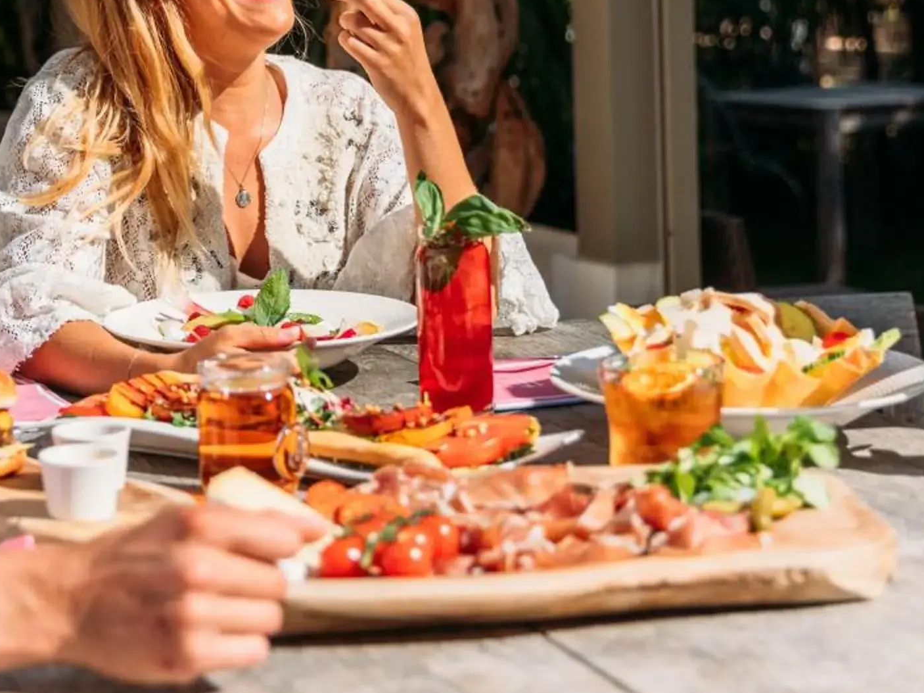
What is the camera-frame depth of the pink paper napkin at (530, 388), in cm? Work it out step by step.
Edge pixels: (492, 402), (579, 398)
True span across the view ~ 10.7 cm
Apparent span = sqrt((579 - 492)**2 + (402 - 398)**2) = 87 px
Focal length ~ 1880 px
Distance from the camera = focal length * true span / apparent span = 1880 * 10.7 / 87 = 231.2 cm
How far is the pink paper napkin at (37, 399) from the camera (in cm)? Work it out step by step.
Edge pixels: (14, 403), (71, 403)
True span across the view ~ 7.0 cm
Apparent span = 71 - 14 = 57 px
Distance from the camera = focal length * true span / apparent span = 1880 * 7.0 / 57 = 230.9 cm
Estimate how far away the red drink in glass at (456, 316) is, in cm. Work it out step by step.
Edge pixels: (473, 242), (472, 411)
True span across the view ~ 19.6 cm
Apparent span = sqrt((473 - 472)**2 + (411 - 242)**2) = 169 px
Distance from the camera = focal length * true span / apparent span = 1880 * 19.6 / 169 = 218.0 cm
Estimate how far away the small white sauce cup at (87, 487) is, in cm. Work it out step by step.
Edge pixels: (41, 479), (125, 479)
True span across the view ~ 7.8 cm
Apparent span = 125 - 41 = 84 px
Distance from the camera = focal length * true span / apparent span = 1880 * 7.8 / 84 = 174.6 cm
